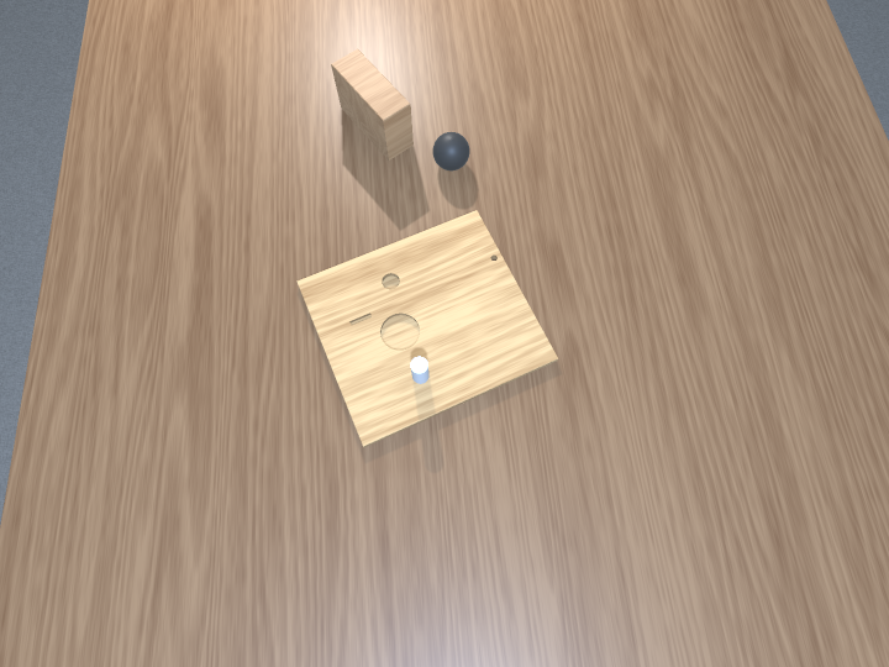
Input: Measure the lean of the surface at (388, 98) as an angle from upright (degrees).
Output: 90°
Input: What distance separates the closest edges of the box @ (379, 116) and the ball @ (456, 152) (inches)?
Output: 1.2 inches
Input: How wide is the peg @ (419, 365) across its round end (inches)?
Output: 0.7 inches
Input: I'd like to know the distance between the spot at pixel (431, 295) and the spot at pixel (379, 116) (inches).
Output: 7.9 inches
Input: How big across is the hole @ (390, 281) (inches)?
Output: 0.8 inches
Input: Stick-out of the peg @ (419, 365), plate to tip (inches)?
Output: 1.5 inches
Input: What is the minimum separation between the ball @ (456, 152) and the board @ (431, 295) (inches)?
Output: 2.2 inches
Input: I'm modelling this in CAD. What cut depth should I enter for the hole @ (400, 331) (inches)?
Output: 0.2 inches
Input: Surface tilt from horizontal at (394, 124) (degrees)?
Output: 90°
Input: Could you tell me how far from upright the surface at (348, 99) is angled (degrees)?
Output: 0°
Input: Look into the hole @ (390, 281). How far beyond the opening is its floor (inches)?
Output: 0.3 inches
